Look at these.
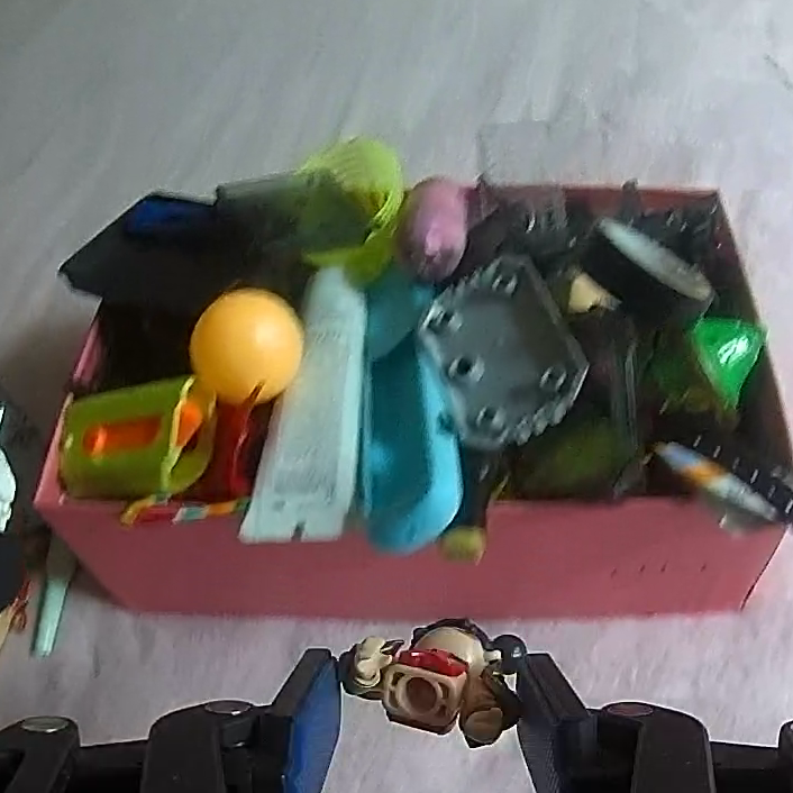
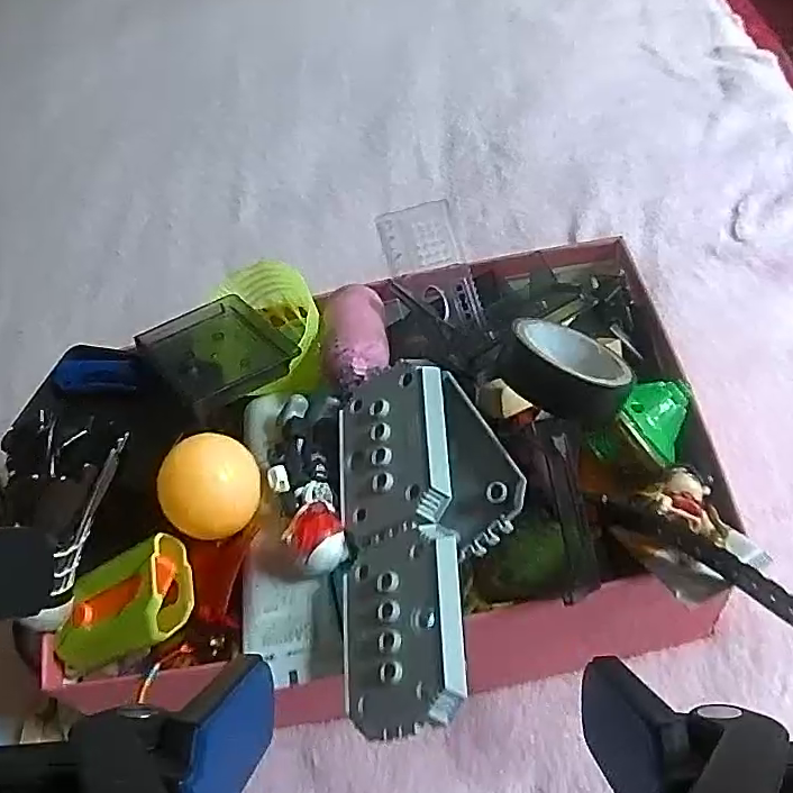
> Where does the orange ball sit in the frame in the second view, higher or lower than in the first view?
Lower
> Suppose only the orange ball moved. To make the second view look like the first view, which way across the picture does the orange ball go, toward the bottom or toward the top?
Toward the top
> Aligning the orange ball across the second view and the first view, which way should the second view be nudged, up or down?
Up
